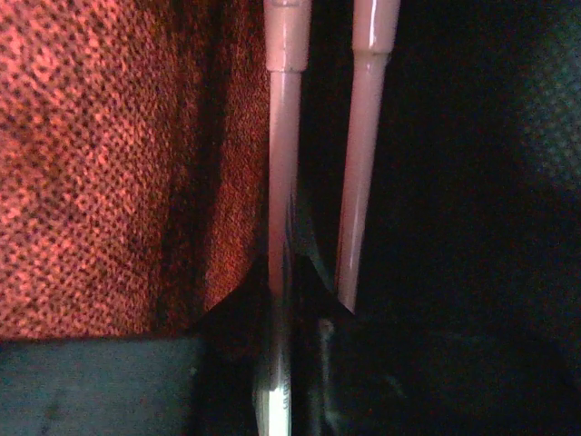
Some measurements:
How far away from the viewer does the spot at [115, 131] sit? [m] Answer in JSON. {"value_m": 0.098}
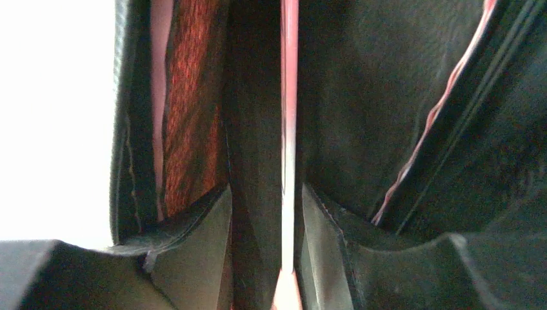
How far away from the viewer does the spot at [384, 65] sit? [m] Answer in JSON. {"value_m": 0.088}
